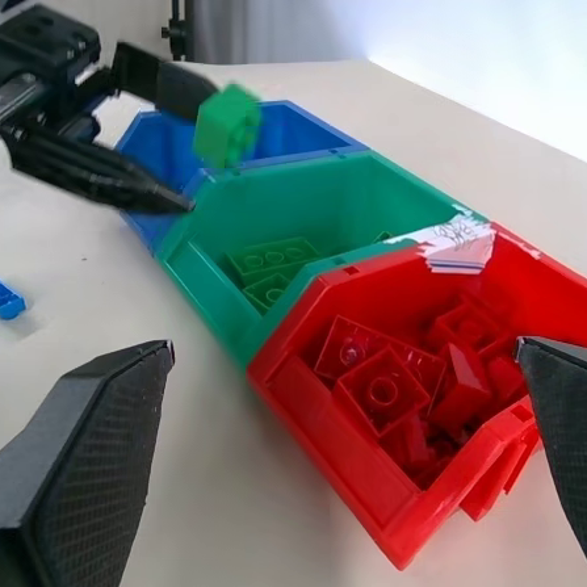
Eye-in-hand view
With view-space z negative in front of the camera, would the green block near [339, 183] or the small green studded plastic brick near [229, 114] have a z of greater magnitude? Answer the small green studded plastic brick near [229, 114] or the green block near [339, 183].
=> the green block
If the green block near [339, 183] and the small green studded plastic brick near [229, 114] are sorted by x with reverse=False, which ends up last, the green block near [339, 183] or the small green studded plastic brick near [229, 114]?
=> the green block
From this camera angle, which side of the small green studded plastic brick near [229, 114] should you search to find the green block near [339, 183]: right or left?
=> right
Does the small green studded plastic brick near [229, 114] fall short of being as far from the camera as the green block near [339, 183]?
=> yes
